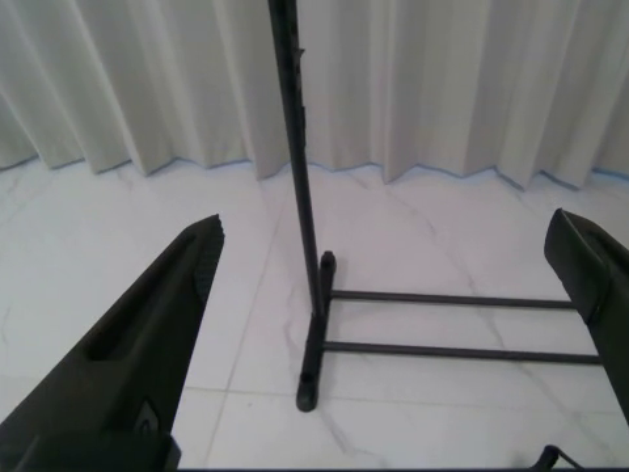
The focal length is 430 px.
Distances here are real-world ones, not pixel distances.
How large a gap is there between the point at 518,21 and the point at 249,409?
1.11 metres

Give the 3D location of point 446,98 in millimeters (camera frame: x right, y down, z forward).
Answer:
(383, -396, 1193)

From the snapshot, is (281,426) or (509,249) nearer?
(281,426)

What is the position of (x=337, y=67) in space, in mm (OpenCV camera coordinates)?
(67, -464, 1163)

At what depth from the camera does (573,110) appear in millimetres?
1129

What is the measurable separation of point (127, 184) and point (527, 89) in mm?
1250

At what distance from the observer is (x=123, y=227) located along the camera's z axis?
1.26 m

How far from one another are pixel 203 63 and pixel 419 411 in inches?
41.95

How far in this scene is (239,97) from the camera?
1.23 meters

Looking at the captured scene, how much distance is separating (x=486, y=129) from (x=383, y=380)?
815 mm

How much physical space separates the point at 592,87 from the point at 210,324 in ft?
3.82

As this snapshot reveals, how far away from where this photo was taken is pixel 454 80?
1.15 meters

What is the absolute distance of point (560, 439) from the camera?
2.396 feet

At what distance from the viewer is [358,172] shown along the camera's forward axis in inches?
54.30

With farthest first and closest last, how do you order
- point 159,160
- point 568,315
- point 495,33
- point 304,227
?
point 159,160 > point 495,33 > point 568,315 > point 304,227

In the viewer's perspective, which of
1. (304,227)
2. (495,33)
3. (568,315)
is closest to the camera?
(304,227)

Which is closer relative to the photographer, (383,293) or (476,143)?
(383,293)

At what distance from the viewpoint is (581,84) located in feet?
3.54

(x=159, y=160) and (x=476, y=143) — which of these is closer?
(x=476, y=143)

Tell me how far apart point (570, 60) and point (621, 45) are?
0.388 feet

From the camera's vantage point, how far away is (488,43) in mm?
1052

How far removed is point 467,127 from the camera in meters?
1.21

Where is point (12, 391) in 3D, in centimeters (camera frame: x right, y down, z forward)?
(-60.3, 31.2, 89.3)
